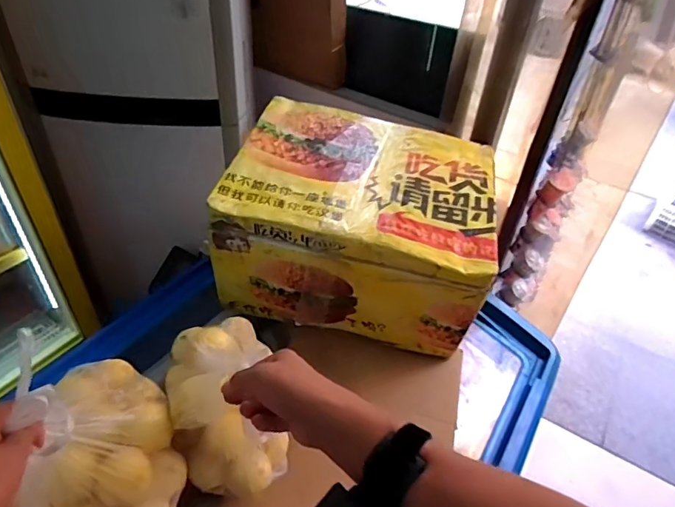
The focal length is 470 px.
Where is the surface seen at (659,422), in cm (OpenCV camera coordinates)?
(107.9, 56.5, 154.6)

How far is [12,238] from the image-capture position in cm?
110.0

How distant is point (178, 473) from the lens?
53.2cm

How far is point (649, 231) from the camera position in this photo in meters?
2.315

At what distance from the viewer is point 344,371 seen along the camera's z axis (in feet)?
3.131

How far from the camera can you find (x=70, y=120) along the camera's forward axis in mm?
1063

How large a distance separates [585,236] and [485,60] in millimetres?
457

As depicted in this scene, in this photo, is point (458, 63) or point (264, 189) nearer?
point (264, 189)

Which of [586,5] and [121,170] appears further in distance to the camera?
[121,170]

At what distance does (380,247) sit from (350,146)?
0.741 feet

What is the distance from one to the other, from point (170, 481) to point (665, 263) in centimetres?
241.1

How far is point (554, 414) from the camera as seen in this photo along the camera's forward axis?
1.563 meters

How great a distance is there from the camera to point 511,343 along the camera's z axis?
900 millimetres

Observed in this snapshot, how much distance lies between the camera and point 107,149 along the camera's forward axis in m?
1.115

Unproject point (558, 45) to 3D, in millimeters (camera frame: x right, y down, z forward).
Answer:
(442, -415, 938)

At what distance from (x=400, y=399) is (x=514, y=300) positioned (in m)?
0.533

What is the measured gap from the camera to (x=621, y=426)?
1.527 metres

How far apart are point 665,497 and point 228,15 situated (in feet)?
5.674

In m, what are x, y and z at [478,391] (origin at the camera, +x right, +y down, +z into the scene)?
(0.246, 0.241, 0.809)

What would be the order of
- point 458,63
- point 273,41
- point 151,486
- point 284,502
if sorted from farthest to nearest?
point 273,41 > point 458,63 > point 284,502 > point 151,486

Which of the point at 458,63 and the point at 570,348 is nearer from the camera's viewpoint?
the point at 458,63

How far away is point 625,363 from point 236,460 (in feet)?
5.526

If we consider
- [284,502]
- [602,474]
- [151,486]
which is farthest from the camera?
[602,474]
